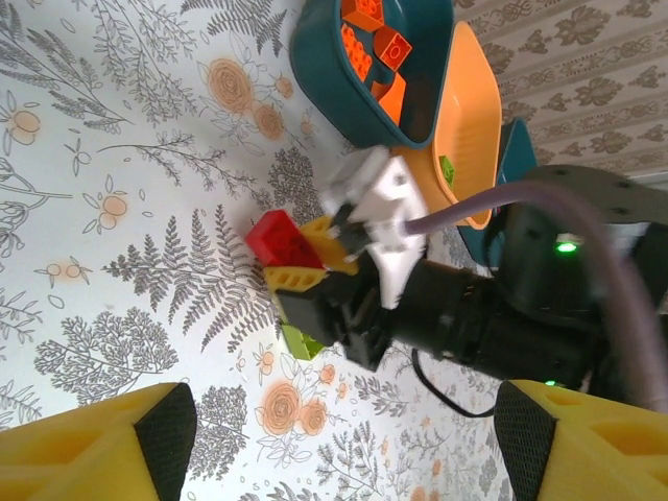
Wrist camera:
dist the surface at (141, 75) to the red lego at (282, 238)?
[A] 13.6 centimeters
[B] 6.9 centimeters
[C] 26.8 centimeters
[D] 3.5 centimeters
[A]
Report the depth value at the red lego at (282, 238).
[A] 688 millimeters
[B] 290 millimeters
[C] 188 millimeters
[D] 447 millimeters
[B]
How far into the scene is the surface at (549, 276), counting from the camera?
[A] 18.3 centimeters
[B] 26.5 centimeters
[A]
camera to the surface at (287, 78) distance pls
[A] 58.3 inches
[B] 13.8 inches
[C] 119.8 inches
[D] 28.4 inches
[B]
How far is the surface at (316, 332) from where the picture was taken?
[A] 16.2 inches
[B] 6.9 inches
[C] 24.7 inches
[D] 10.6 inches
[D]
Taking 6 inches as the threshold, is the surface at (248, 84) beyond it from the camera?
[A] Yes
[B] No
[A]
